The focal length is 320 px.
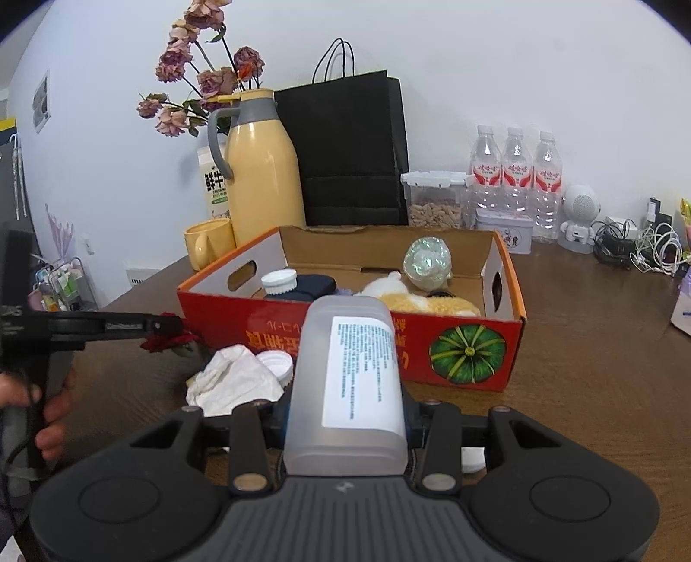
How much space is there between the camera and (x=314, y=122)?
0.555 meters

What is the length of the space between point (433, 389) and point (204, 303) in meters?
0.229

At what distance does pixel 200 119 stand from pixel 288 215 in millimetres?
339

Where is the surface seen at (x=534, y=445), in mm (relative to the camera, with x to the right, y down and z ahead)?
(52, 37, 73)

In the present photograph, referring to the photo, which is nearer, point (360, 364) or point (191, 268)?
point (360, 364)

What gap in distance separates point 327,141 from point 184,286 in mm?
416

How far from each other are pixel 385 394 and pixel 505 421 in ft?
0.123

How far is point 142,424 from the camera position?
0.236m

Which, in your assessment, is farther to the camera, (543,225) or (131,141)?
(131,141)

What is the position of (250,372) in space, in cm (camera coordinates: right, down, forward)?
(-8.0, 5.1, 25.6)

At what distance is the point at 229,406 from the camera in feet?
0.742

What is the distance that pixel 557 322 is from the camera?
12.50 inches

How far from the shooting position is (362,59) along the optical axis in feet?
1.761

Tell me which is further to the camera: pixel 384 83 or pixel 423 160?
pixel 423 160

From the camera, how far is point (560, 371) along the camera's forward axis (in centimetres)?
25.0

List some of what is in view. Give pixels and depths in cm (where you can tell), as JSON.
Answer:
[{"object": "crumpled white tissue", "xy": [233, 381], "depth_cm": 24.9}, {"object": "rose", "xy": [166, 342]}, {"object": "box", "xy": [471, 350], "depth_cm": 22.8}, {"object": "frosted plastic bottle", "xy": [346, 389], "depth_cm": 9.5}]

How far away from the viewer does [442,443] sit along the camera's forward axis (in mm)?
73

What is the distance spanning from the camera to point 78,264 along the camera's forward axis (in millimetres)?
1349
